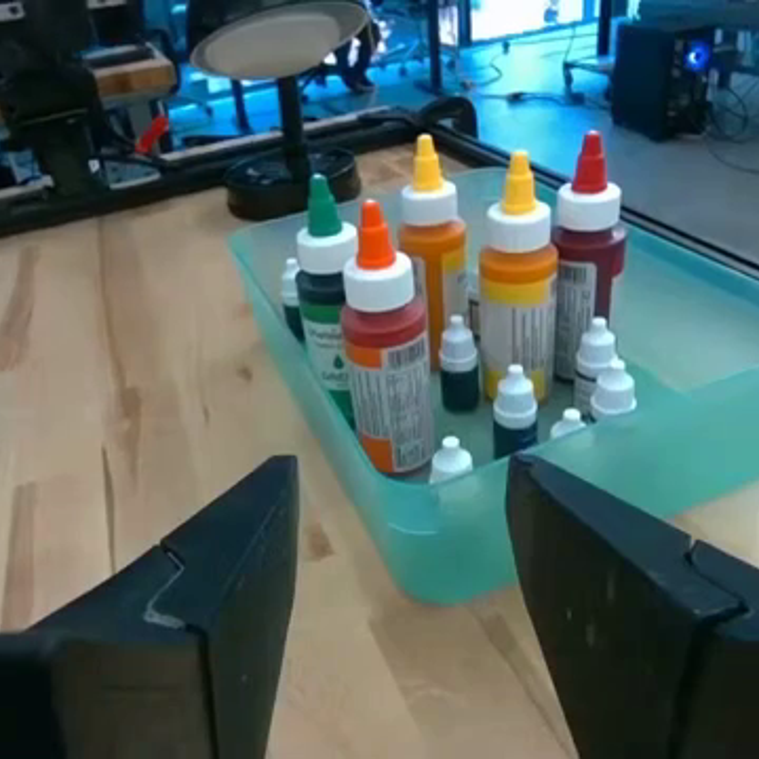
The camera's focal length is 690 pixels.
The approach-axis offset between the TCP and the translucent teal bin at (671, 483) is 13 cm.
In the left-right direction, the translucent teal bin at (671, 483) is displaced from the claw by 11 cm to the right.
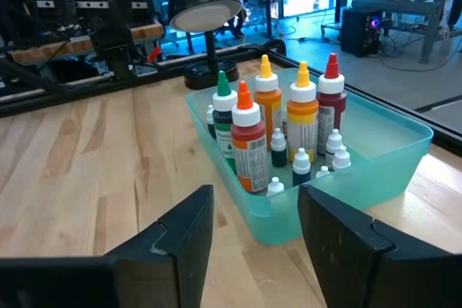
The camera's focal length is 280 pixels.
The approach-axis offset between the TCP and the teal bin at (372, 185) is 13 cm.
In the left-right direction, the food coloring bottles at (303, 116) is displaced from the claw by 6 cm to the right.
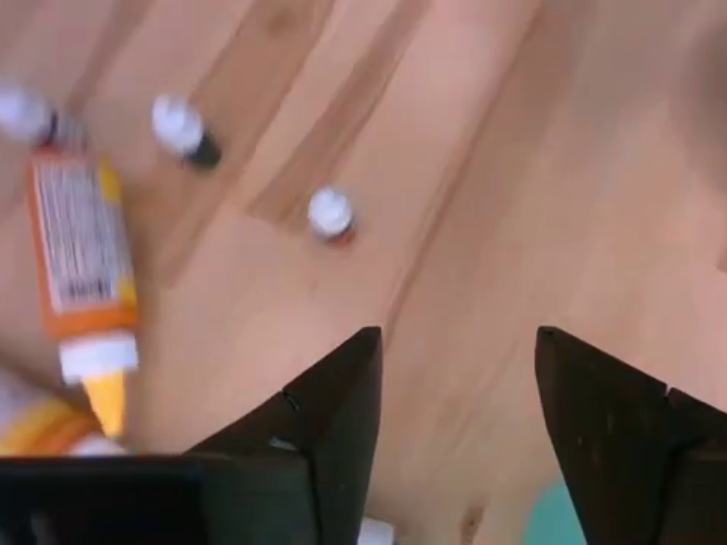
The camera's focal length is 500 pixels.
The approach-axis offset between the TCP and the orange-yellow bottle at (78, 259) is 9 cm.
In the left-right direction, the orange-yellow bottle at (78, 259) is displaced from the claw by 15 cm to the left.
